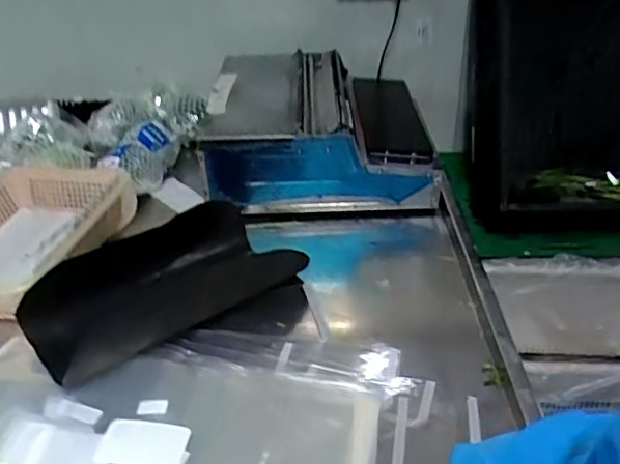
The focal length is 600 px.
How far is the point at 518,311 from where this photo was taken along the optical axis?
4.418 feet

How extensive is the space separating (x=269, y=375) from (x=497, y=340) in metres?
0.305

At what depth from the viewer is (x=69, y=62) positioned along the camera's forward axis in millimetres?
1270

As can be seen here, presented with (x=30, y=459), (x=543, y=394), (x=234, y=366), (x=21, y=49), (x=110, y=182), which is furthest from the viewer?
(x=543, y=394)

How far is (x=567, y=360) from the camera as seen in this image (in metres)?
1.445

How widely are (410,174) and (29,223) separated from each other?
2.222 ft

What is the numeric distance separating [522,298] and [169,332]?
0.846 meters

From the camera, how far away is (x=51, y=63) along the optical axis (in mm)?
1291

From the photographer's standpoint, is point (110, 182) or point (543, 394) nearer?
point (110, 182)

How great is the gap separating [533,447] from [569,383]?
1235 mm

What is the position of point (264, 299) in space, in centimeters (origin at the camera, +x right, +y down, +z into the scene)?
(-6.8, 10.2, 89.9)

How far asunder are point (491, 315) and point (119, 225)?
638 mm

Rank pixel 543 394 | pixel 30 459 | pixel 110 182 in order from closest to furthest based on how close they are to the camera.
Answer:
1. pixel 30 459
2. pixel 110 182
3. pixel 543 394

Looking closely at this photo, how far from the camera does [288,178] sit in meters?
1.038

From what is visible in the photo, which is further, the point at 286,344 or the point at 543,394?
the point at 543,394

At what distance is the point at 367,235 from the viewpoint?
3.499 feet

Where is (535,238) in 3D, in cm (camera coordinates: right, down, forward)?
(48.2, 1.4, 128.3)

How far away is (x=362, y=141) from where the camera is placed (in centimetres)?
103.2

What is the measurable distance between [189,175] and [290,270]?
0.487m

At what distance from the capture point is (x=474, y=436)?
73.4 centimetres

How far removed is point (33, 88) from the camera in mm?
1363

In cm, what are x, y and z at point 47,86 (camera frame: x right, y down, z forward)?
(-58.6, -32.5, 133.8)

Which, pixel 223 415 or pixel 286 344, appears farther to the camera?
pixel 286 344
